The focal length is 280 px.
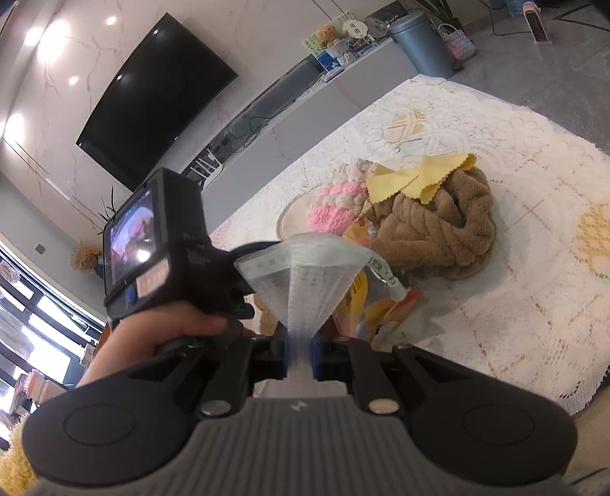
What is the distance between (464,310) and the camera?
0.599ft

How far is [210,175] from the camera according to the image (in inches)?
76.41

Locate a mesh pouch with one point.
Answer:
(305, 275)

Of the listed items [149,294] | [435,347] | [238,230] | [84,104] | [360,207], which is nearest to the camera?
[149,294]

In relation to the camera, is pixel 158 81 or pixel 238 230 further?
pixel 158 81

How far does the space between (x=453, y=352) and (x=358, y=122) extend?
471 mm

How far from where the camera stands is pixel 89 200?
2087mm

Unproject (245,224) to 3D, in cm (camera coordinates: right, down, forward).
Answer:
(-11.6, -6.9, 56.9)

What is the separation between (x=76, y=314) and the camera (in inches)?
92.31

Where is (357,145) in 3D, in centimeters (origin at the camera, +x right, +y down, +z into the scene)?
(9.3, -19.0, 44.5)

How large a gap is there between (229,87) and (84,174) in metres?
1.541

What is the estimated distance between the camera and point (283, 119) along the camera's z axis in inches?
62.87

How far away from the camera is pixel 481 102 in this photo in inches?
11.33

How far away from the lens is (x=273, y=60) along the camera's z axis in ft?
5.095

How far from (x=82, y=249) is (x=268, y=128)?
87.91 inches

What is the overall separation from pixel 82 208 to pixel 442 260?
301.4 cm

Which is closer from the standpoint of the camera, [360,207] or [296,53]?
[360,207]

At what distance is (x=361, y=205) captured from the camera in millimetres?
264
